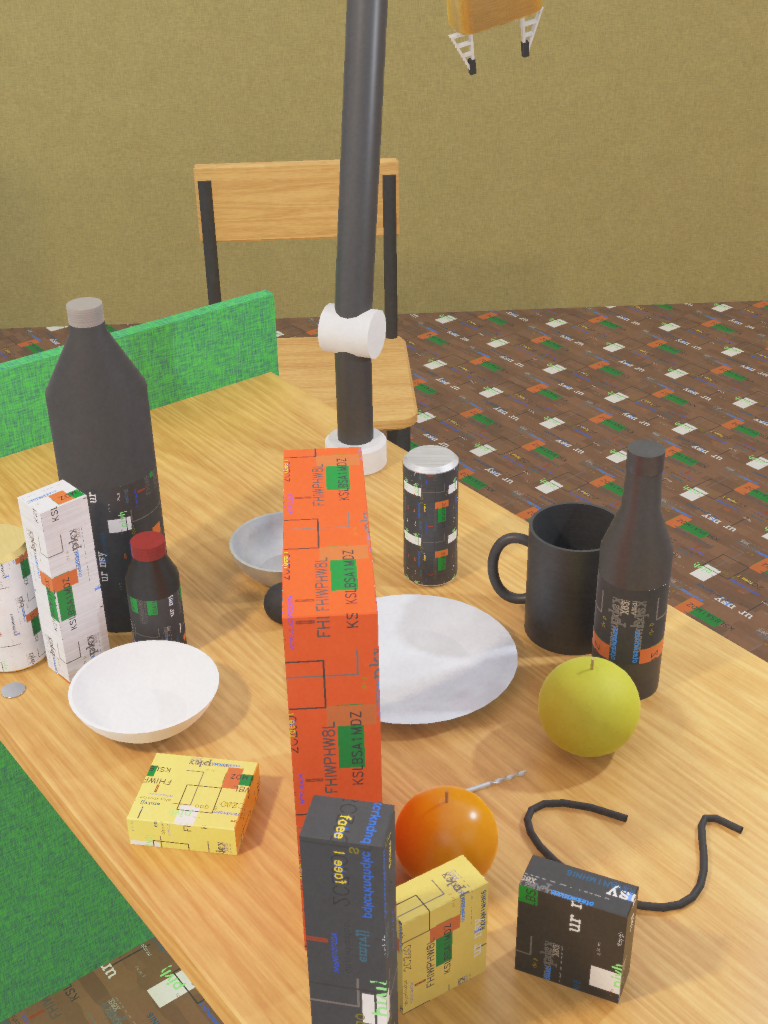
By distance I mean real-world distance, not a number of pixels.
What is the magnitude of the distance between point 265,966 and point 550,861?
209 mm

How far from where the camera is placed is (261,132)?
3888mm

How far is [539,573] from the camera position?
1.162 m

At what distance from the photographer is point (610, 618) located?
1.094 m

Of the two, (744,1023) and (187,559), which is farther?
(187,559)

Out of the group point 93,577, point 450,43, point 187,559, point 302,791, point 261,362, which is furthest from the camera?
point 450,43

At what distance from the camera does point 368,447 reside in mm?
1465

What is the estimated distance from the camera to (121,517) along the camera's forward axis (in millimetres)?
1167

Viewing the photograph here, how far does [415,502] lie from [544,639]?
177 millimetres

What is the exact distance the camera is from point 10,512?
142.3cm

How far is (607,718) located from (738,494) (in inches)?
89.33

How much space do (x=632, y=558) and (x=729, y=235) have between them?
131.07 inches

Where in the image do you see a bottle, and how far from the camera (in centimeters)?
[154, 591], 114.2 centimeters

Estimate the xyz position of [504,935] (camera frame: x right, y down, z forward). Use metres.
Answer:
(0.084, 0.295, 0.911)

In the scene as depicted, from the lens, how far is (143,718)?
1.113 meters

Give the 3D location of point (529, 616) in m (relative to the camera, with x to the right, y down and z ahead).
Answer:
(0.133, 0.096, 1.199)

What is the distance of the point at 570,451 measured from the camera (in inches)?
133.14

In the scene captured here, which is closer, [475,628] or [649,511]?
[649,511]
